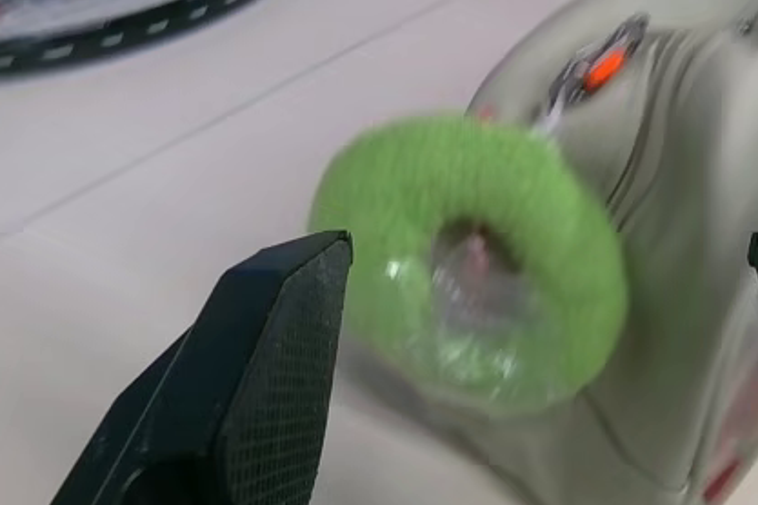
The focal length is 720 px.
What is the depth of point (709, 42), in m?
0.152
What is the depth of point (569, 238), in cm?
14.7
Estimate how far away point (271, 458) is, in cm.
7.0
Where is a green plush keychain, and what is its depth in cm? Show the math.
Position in the image: (418, 177)
Edges: (425, 118), (526, 412)
Span in the image = sqrt((526 - 425)**2 + (412 - 118)**2) = 311 px
Real span ~ 6.8 cm
Depth = focal length * real span / span in the image = 720 * 6.8 / 311 = 15.7 cm
